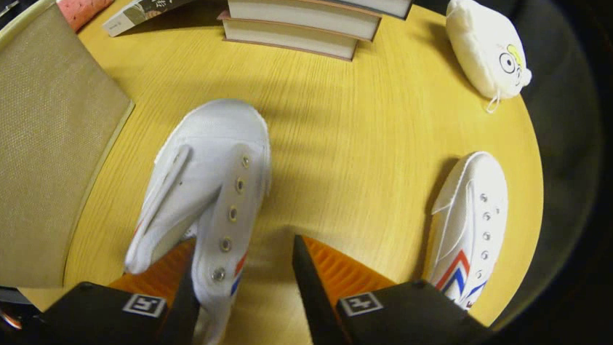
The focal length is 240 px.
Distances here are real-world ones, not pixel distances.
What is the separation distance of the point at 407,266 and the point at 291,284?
0.101 metres

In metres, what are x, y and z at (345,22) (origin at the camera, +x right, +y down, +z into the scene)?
(0.054, -0.182, 0.211)

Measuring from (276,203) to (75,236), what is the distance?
21.3 centimetres

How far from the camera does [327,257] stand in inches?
4.96

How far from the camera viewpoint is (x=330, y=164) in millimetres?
210

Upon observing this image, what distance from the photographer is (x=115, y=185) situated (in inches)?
6.89

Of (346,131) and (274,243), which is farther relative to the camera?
(346,131)

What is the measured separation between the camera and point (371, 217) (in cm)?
19.6

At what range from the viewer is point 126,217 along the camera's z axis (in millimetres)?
167

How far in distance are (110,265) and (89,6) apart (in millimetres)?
592

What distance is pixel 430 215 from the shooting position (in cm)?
20.3

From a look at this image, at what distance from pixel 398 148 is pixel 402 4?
17.3 centimetres

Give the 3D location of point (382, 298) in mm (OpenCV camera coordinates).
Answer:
(32, 55, 76)

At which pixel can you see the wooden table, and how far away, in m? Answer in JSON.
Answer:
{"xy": [358, 139], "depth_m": 0.223}

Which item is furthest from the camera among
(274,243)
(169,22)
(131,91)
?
(169,22)

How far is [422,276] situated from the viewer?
0.593 ft

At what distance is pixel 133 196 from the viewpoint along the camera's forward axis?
0.175 meters

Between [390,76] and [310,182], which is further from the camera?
[390,76]
